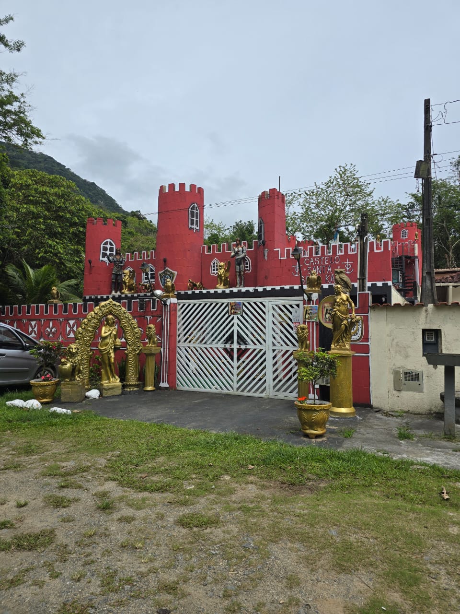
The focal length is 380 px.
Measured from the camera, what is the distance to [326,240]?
30.9m

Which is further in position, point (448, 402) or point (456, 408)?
point (456, 408)

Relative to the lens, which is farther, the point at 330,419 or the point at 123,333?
the point at 123,333

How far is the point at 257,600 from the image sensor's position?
2.27 m

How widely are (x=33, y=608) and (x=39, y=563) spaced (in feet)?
1.56

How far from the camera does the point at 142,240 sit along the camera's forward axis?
39.1 metres

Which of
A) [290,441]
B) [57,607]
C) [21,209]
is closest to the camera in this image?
[57,607]

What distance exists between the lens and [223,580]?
246 cm

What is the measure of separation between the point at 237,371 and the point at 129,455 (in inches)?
211

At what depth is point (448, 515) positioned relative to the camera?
3.30 metres

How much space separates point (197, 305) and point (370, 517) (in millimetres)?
8223

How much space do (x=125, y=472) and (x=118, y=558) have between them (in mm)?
1757

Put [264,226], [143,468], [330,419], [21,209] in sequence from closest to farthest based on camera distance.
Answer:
[143,468] → [330,419] → [264,226] → [21,209]

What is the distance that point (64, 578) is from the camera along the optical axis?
2480 millimetres

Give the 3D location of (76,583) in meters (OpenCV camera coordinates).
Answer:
(-0.99, 1.78, 2.43)

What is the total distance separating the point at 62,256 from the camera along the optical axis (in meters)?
23.6

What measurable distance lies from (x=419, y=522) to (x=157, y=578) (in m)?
2.16

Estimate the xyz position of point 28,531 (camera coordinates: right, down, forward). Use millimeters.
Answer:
(-1652, 1845, 3107)

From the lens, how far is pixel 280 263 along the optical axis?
1825cm

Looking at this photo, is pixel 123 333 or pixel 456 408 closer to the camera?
pixel 456 408

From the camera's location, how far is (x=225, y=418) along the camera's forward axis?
24.4 ft

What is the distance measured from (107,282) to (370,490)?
19.4 m

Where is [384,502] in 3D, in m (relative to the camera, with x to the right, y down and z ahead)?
(1.44, 1.84, 3.55)
